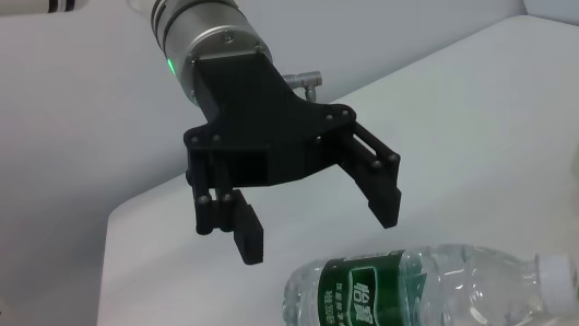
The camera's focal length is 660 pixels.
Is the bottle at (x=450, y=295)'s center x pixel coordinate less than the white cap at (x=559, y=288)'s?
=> Yes.
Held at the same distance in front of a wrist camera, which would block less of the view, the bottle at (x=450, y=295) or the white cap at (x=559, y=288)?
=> The white cap.
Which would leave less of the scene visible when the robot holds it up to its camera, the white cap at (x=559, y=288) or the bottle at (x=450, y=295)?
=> The bottle.
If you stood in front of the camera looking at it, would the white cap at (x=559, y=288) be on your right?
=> No.
